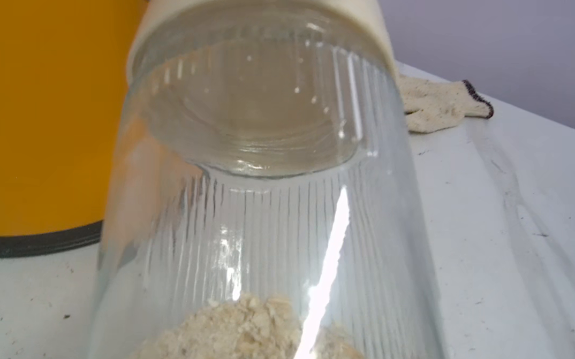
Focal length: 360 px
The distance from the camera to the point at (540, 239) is 29.3 cm.
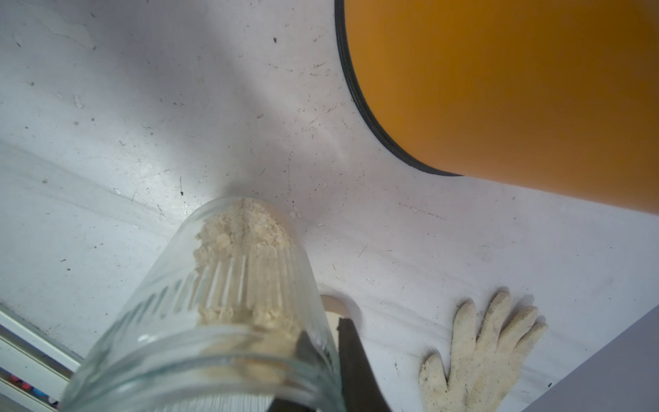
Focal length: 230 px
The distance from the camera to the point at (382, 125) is 17.5 cm.
